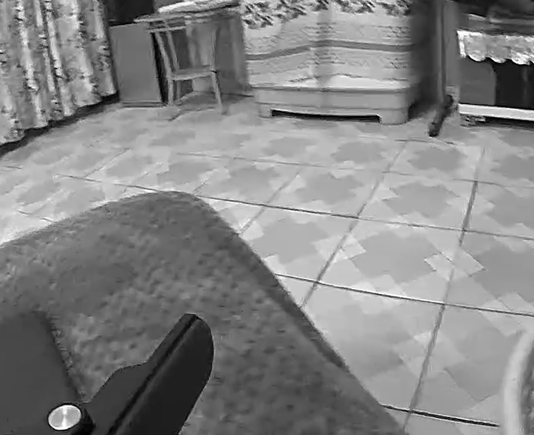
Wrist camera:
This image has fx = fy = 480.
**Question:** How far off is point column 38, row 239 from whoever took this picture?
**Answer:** 0.41 m.

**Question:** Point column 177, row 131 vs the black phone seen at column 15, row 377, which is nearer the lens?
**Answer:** The black phone seen at column 15, row 377 is closer.

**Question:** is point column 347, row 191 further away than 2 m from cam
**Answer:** No

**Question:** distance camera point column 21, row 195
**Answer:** It's 1.88 m away.

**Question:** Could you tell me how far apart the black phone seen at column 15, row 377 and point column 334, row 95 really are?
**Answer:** Straight line: 1.86 m.

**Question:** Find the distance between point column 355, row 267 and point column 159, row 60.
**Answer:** 1.95 m or so.

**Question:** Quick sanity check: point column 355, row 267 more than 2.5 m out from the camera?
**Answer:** No

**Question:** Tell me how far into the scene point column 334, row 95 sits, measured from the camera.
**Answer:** About 1.96 m from the camera.

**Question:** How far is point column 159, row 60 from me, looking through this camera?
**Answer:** Point column 159, row 60 sits about 2.59 m away.

